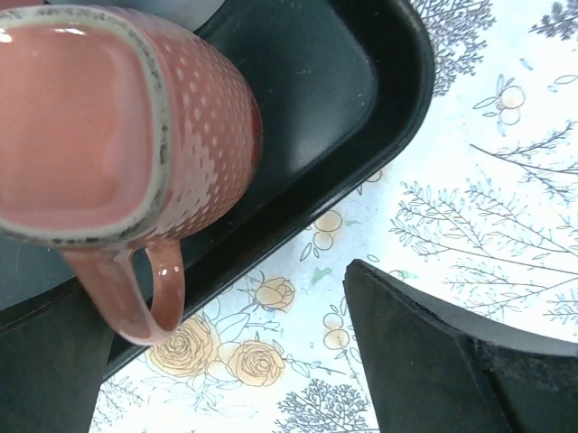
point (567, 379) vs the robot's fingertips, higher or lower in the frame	lower
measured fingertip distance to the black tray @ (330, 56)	10.1cm
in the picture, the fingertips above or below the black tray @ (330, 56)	below
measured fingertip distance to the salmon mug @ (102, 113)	8.5cm
